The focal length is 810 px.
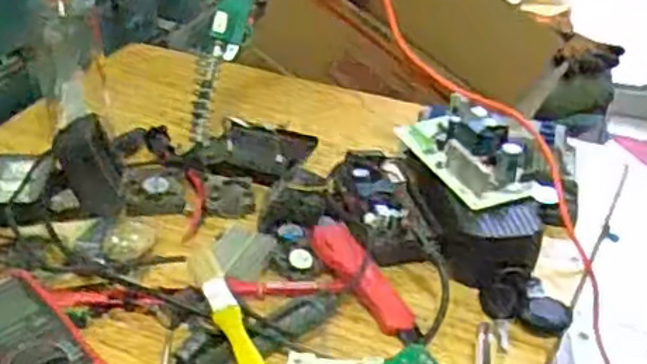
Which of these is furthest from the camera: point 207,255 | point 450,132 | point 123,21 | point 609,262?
point 609,262

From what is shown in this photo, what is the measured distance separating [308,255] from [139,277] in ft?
0.50

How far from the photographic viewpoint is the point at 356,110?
951 millimetres

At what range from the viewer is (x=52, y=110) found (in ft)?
2.89

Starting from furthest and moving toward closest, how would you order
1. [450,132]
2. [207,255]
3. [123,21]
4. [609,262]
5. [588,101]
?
[609,262] → [588,101] → [123,21] → [450,132] → [207,255]

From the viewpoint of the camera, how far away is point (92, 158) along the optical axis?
0.77 meters

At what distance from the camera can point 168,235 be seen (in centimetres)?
77.2

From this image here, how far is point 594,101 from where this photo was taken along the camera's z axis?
1.33m

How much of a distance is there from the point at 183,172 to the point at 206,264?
18.2 cm

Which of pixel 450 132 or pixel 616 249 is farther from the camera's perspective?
pixel 616 249

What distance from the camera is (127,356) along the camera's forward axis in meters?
0.64

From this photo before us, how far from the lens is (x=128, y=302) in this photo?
2.250 ft

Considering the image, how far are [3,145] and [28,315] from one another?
1.094ft

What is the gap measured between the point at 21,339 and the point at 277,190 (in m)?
0.30

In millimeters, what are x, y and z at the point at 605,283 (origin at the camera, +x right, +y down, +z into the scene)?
(523, 191, 1575)

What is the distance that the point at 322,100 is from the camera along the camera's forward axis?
0.98 meters

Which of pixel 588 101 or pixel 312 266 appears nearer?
pixel 312 266

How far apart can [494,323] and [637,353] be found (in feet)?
2.69

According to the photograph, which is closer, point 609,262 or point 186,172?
point 186,172

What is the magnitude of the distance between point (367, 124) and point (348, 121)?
2.4 centimetres

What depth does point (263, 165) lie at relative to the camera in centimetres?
83.9

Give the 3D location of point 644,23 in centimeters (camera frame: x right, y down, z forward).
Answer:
(72.1, -35.7, 194.7)

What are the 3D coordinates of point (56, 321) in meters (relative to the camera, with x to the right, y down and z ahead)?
(-0.208, 0.108, 0.615)
